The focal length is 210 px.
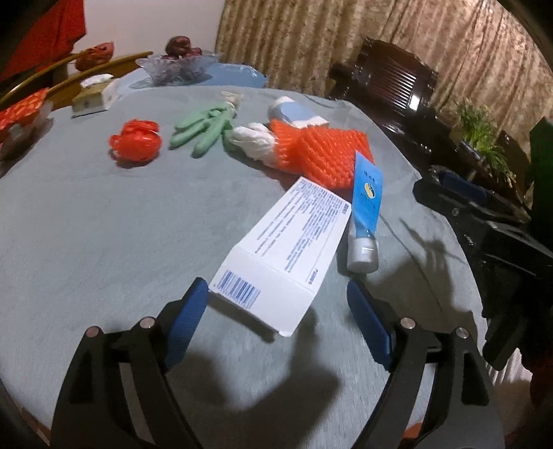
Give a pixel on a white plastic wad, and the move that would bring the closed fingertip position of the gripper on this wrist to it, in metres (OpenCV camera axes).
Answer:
(254, 140), offset (-0.026, -0.131, 0.090)

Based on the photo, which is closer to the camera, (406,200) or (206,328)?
(206,328)

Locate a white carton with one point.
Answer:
(286, 242)

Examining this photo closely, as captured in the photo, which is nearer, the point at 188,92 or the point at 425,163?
the point at 188,92

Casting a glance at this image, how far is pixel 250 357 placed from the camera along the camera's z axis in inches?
4.54

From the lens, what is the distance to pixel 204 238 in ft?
0.549

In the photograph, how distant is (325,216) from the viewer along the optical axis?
0.162 m

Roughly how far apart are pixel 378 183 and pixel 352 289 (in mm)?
163

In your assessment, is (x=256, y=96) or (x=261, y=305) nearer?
(x=261, y=305)

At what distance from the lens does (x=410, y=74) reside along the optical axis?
46.48 inches

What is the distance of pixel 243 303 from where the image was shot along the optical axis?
4.35 inches

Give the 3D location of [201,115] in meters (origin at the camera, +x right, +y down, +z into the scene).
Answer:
(-0.115, -0.168, 0.273)

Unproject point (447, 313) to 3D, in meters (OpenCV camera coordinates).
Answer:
(0.181, 0.092, 0.160)

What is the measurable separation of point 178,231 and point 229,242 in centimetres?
4.5

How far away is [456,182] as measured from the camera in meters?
0.167

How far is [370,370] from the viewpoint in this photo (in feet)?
0.390

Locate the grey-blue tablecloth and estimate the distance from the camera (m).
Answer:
[104,224], 0.150 m

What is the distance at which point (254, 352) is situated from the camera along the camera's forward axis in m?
0.118

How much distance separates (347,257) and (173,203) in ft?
0.542

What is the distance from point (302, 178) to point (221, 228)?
0.084m
